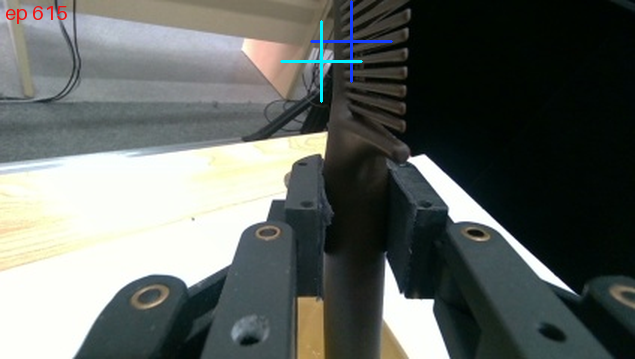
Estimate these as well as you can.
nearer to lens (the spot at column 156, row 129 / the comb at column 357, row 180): the comb at column 357, row 180
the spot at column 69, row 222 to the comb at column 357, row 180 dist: 10.4 in
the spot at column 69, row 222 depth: 10.0 in
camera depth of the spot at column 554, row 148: 37.8 in
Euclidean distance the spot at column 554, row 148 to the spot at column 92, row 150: 59.7 in
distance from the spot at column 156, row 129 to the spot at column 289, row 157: 43.9 in
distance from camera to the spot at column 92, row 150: 44.9 in
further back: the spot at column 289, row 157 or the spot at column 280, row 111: the spot at column 280, row 111
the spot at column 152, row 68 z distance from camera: 63.2 in
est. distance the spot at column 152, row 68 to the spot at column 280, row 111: 26.5 in
